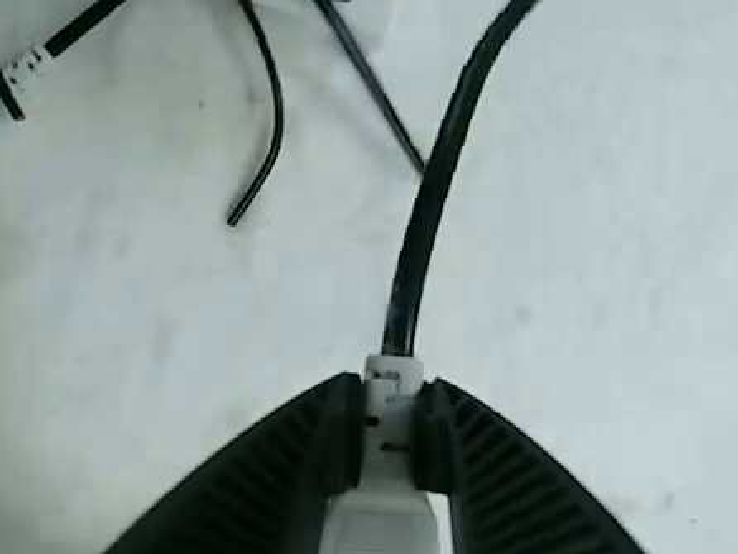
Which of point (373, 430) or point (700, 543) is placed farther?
point (700, 543)

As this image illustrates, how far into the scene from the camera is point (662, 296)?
0.935ft

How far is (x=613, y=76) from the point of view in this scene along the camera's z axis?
0.274 meters

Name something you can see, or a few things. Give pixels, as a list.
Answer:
- corded plug (379,543)

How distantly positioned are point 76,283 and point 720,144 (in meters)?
0.239

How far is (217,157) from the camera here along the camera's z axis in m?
0.261

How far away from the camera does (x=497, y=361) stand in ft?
0.917

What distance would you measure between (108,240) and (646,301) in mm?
197

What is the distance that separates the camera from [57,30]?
0.251 meters

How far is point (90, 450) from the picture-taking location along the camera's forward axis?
10.44 inches

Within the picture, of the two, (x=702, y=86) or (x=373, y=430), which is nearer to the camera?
(x=373, y=430)

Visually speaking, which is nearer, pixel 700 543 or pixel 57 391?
pixel 57 391

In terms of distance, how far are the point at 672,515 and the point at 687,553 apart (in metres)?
0.018

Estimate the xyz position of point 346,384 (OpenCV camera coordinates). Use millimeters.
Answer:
(-4, 18, 127)

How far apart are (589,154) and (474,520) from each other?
20.7 cm

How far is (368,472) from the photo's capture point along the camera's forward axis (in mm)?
128

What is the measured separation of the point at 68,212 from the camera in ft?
0.842

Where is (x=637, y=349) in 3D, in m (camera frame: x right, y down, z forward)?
(0.104, 0.028, 0.286)
